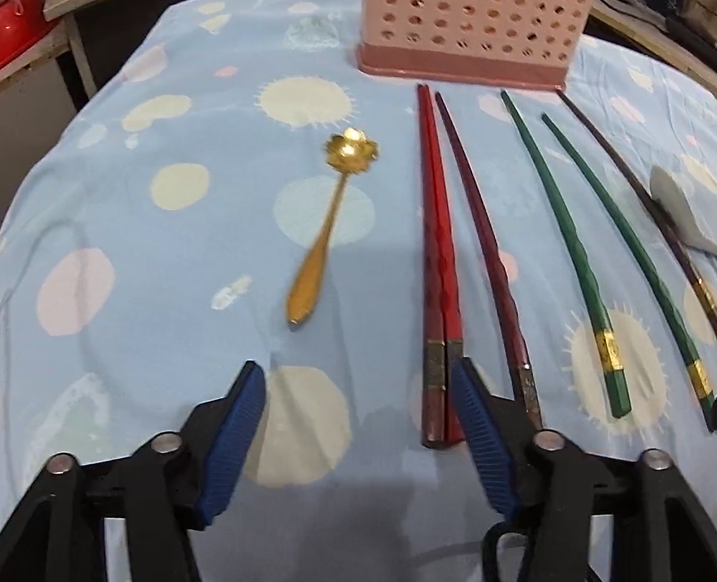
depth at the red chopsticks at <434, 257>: 0.17 metres
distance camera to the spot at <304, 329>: 0.15 metres
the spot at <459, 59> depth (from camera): 0.25 metres
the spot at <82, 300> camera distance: 0.14 metres
